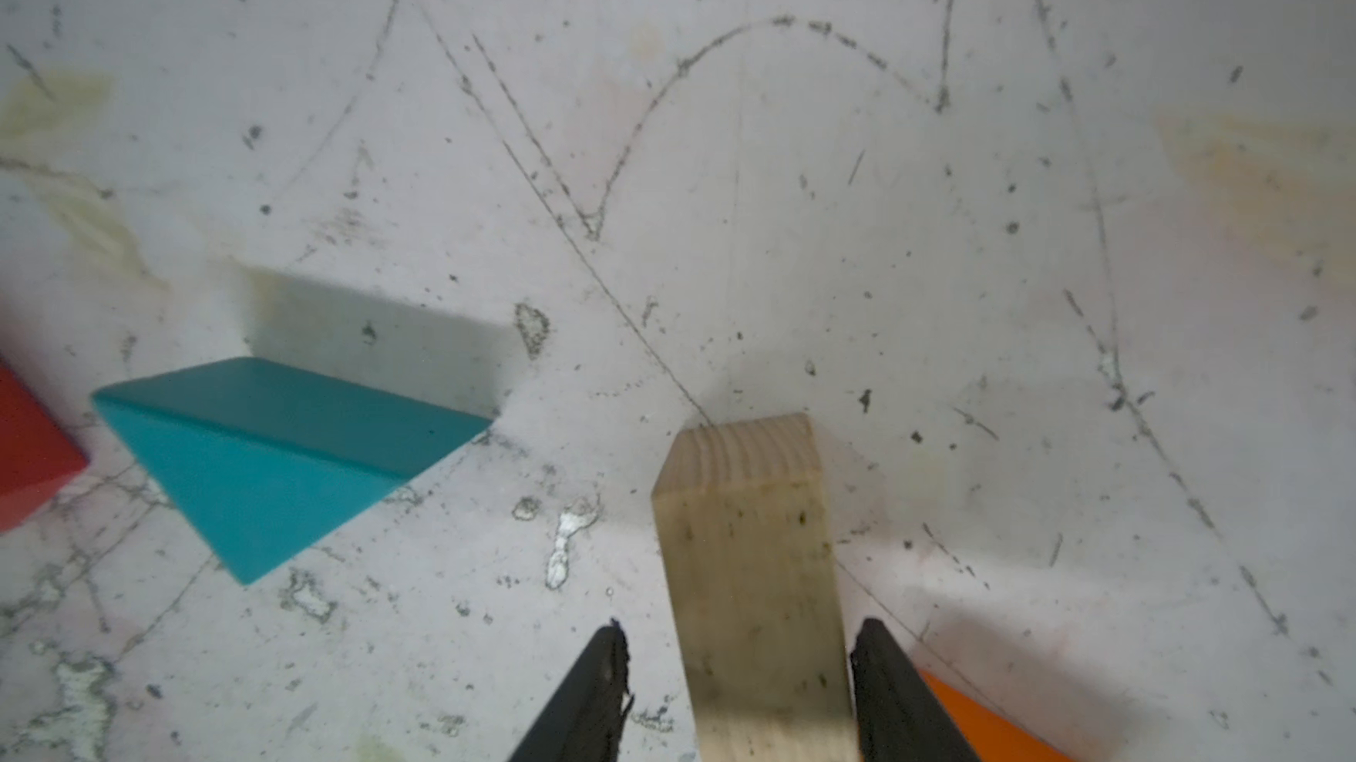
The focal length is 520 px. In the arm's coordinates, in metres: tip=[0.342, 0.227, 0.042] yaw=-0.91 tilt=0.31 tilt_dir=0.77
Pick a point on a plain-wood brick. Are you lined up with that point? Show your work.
Plain-wood brick: at (745, 515)
Spot straight below the gripper: (736, 656)
Gap right in the image: about 0.001 m
Gap up in the image: about 0.029 m
Image right, in the arm's axes = (cos(yaw), sin(yaw)) = (cos(-0.91), sin(-0.91)) = (0.614, -0.790)
Image up, in the arm's axes = (-sin(yaw), cos(yaw)) = (0.790, 0.614)
Move = gap right * image right + gap up * image up = 0.001 * (0.614, -0.790) + 0.029 * (0.790, 0.614) = (0.024, 0.017) m
Target = tip + move = (0.342, 0.227) + (0.024, 0.017) = (0.366, 0.244) m
Length of the move = sqrt(0.024^2 + 0.017^2) = 0.029 m
Lined up (within 0.02 m)? 0.029 >= 0.02, so no
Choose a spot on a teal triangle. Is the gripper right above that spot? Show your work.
Teal triangle: at (271, 465)
Spot straight below the gripper: (736, 656)
Gap right in the image: about -0.079 m
Gap up in the image: about 0.034 m
Image right, in the arm's axes = (cos(yaw), sin(yaw)) = (cos(-0.91), sin(-0.91)) = (0.614, -0.790)
Image up, in the arm's axes = (-sin(yaw), cos(yaw)) = (0.790, 0.614)
Move = gap right * image right + gap up * image up = -0.079 * (0.614, -0.790) + 0.034 * (0.790, 0.614) = (-0.022, 0.083) m
Target = tip + move = (0.342, 0.227) + (-0.022, 0.083) = (0.320, 0.310) m
Length of the move = sqrt((-0.022)^2 + 0.083^2) = 0.086 m
Lined up (within 0.02 m)? 0.086 >= 0.02, so no
